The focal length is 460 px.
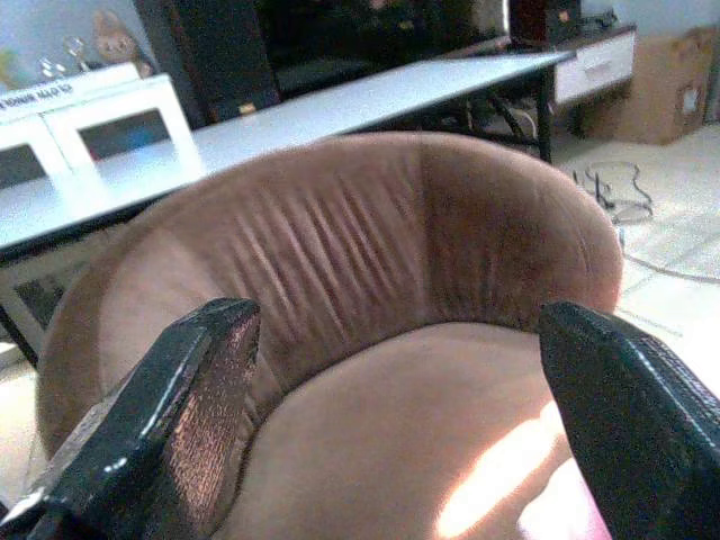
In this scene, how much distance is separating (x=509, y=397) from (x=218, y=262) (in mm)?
483

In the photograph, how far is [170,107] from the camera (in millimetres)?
1377

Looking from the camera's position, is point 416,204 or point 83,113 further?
point 83,113

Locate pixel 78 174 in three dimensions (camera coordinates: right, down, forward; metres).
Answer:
(-0.752, -0.252, 1.211)

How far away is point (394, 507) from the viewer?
53.9 cm

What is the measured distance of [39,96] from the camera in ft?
4.06

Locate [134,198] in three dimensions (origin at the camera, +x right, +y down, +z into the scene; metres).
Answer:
(-0.421, -0.132, 0.846)

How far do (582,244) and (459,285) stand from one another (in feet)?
0.70

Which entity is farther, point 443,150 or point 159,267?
point 443,150

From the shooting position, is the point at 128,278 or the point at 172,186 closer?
the point at 128,278

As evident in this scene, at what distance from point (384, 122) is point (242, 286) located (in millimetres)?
487

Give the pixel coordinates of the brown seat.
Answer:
(371, 440)

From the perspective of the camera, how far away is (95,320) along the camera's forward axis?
58.7 centimetres

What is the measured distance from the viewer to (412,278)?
0.84m

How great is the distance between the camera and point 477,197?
0.78 metres

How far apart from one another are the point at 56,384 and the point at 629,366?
0.63 m

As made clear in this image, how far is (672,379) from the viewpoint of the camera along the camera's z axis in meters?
0.07

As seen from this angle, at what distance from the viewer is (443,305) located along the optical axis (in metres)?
0.86
